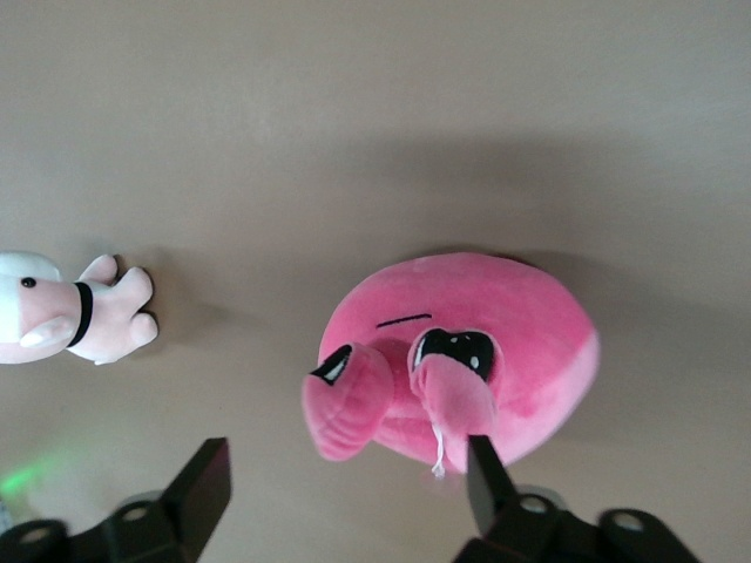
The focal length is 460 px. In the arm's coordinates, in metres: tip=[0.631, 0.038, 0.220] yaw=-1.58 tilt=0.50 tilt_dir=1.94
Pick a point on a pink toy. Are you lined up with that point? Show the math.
Pink toy: at (450, 346)
Going straight down, the gripper lands at: (415, 372)
Offset right in the image ≈ 0.013 m
Offset up in the image ≈ 0.010 m
Image right, in the arm's axes = (cos(yaw), sin(yaw)) = (cos(-1.58), sin(-1.58)) = (-0.009, -1.000)
Image up, in the arm's axes = (-sin(yaw), cos(yaw)) = (1.000, -0.009)
Move = offset right · image right + offset up · image up = 0.013 · (-0.009, -1.000) + 0.010 · (1.000, -0.009) = (0.010, -0.013) m
New position = tip + move = (0.631, 0.038) + (0.010, -0.013) = (0.641, 0.025) m
Distance to move = √(0.010² + (-0.013)²) = 0.016 m
Lined up (within 0.02 m)? 0.016 < 0.02, so yes
